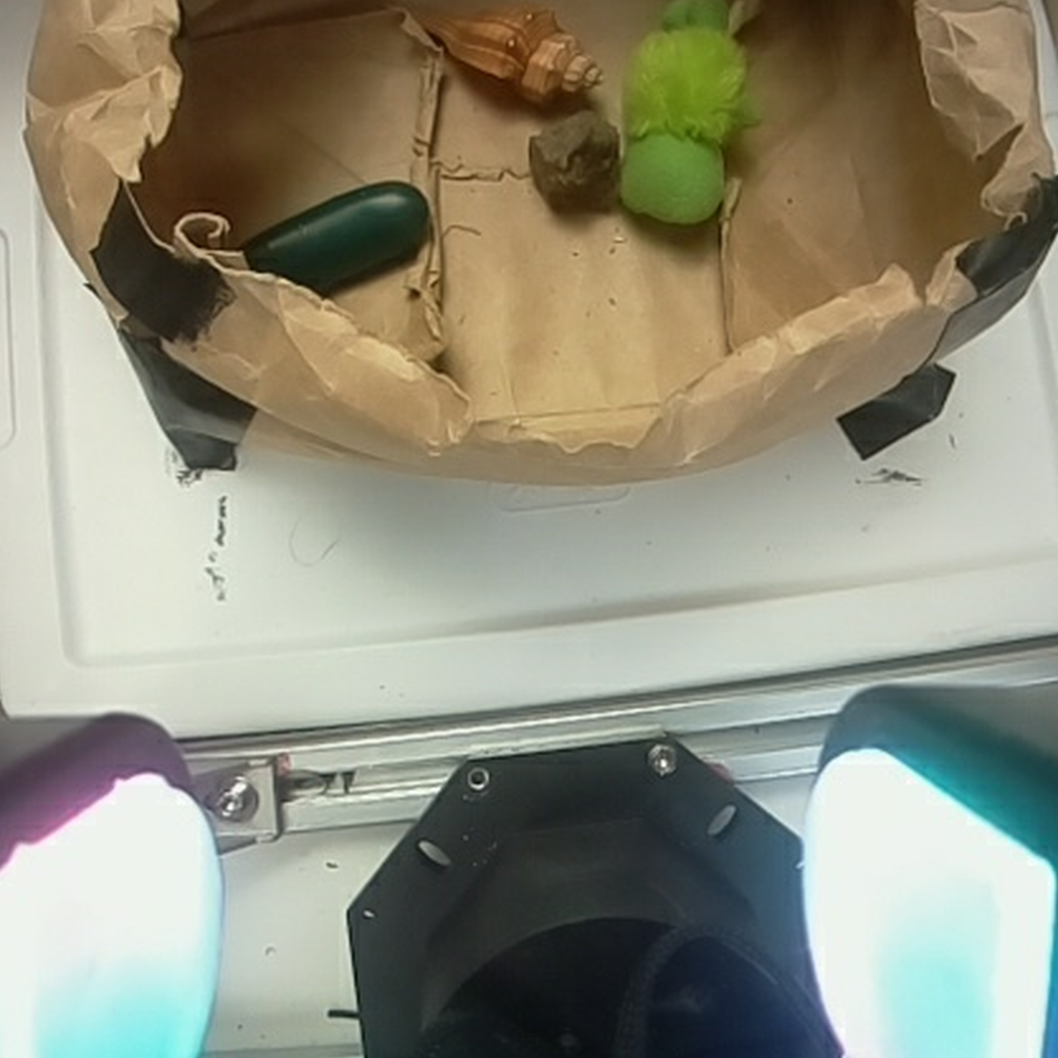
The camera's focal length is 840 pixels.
**In this picture, how far from the camera is the small grey-brown rock (mm)?**
275 millimetres

**For the log: distance between the shell at column 525, row 49 and the small grey-brown rock at column 575, row 155 (mm)?**
44 millimetres

**Would you mind estimating how wide the small grey-brown rock is (mm)?**
30 millimetres

**What's the distance to the shell from the camera position (mm)?**
282 millimetres

